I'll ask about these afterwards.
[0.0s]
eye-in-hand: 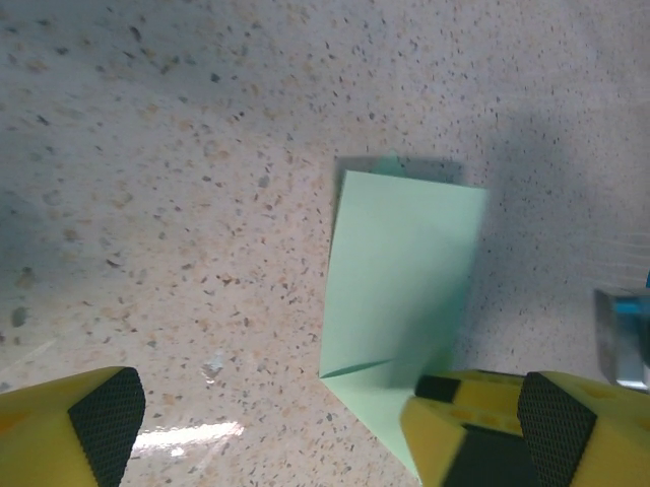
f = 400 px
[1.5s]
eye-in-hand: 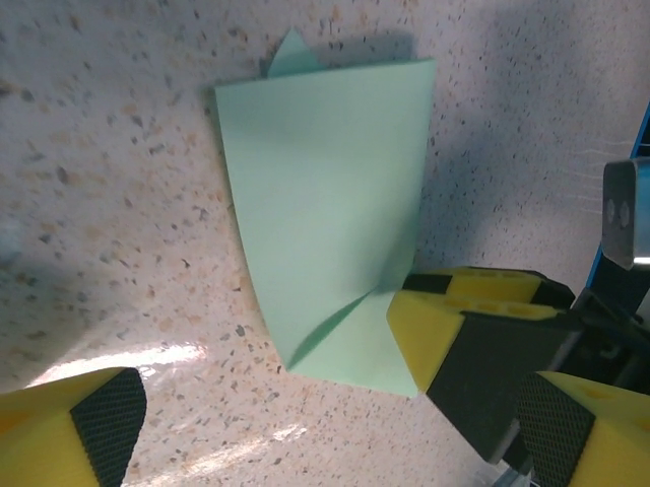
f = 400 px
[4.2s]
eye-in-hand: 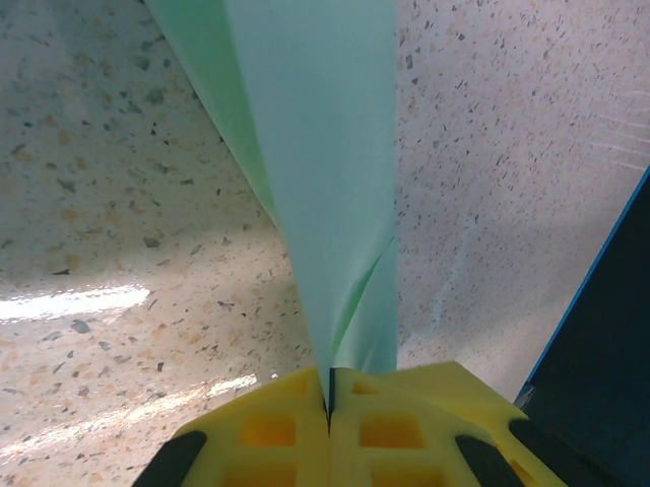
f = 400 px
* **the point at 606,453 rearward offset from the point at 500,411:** 0.457 meters
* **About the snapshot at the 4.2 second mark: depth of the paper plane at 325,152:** 0.123 meters
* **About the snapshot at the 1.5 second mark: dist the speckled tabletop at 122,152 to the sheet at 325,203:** 0.072 meters
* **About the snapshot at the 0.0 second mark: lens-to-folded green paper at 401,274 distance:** 0.209 meters
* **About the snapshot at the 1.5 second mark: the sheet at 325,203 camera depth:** 0.147 meters
